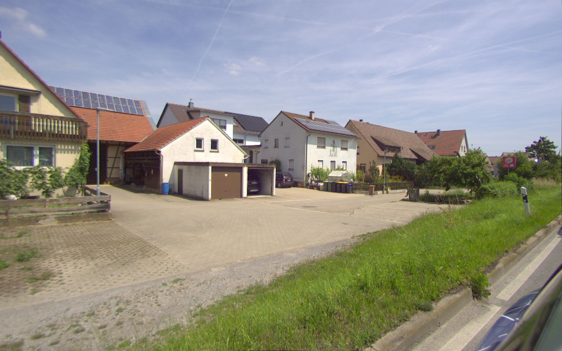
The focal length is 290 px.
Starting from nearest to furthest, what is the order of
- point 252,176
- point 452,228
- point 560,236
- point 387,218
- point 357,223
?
point 560,236
point 452,228
point 357,223
point 387,218
point 252,176

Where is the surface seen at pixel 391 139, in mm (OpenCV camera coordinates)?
(20053, -5438, 50873)

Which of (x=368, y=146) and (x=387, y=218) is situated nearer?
(x=387, y=218)

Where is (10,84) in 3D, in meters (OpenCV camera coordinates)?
(-14.81, -4.65, 16.12)

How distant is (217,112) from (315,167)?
51.2ft

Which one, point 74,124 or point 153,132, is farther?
point 153,132

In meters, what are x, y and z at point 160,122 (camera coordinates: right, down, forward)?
(-17.27, -7.15, 42.99)

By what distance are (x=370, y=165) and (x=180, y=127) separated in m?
30.5

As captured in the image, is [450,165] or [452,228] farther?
[450,165]

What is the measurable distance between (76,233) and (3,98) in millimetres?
13130

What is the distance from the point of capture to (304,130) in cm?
3451

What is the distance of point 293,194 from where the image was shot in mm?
26175

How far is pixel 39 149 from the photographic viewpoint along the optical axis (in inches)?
618

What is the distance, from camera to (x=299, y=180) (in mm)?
35050

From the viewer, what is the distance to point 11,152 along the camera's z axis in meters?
15.0

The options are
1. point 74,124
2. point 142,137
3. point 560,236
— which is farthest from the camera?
point 142,137

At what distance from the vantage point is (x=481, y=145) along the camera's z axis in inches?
834

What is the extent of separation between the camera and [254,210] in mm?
14918

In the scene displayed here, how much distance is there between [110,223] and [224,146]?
17130 mm

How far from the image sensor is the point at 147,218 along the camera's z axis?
11.8 m

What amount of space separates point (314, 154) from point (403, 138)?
29605mm

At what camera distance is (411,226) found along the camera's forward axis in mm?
9965

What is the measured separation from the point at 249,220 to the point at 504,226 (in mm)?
8135
